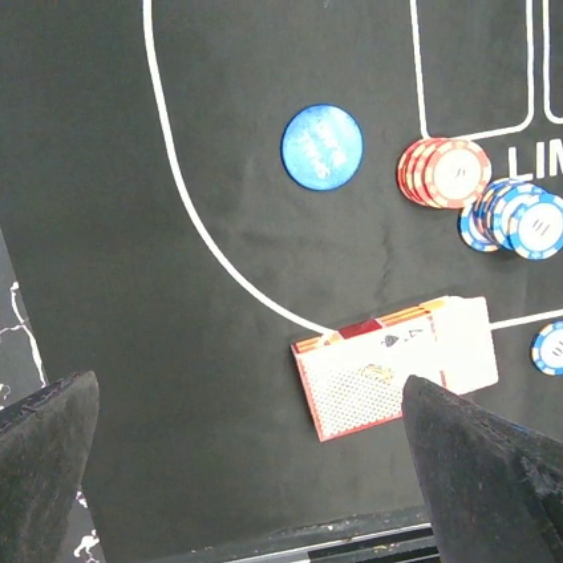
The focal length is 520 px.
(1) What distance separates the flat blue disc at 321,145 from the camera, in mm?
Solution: 308 millimeters from the camera.
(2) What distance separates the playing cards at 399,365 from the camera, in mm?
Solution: 335 millimeters from the camera.
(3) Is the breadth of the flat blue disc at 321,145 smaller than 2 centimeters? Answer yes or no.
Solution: no
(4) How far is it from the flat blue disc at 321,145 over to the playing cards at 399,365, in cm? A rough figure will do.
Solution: The distance is about 15 centimeters.
